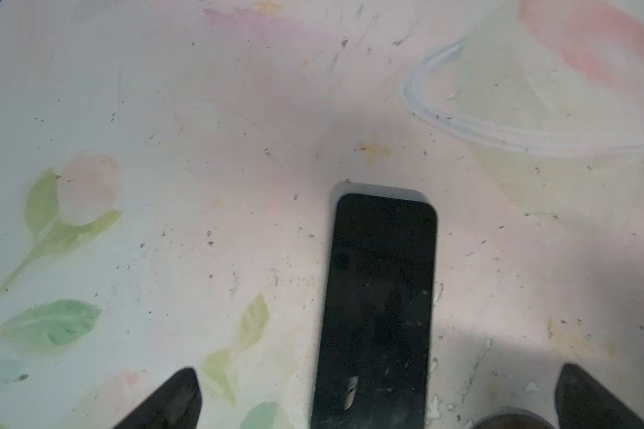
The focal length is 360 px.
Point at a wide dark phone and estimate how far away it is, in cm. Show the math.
Position in the image: (375, 329)
Opposite edges: (322, 320), (429, 328)
Span in the image = sqrt((429 - 322)^2 + (328 - 320)^2) = 107 px
Actual span: about 7.0 cm
Distance from the camera = focal length * actual span / span in the image = 360 * 7.0 / 107 = 23.6 cm
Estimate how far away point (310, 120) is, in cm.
27.0
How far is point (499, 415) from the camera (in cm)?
23.6
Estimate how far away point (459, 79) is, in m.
0.290
